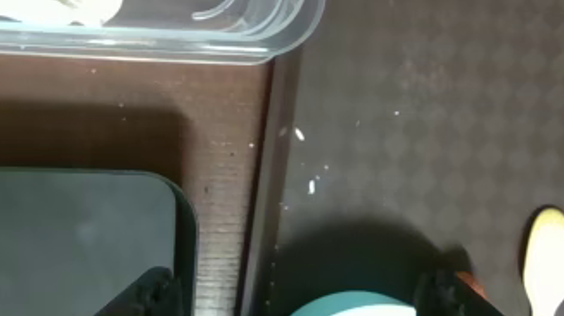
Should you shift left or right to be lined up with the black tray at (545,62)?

Right.

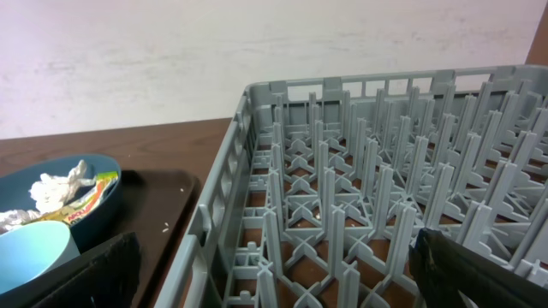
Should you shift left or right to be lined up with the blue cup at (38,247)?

Left.

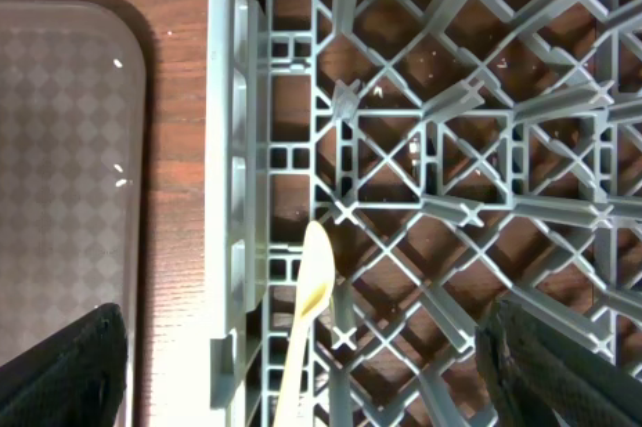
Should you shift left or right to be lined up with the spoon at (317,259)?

Right.

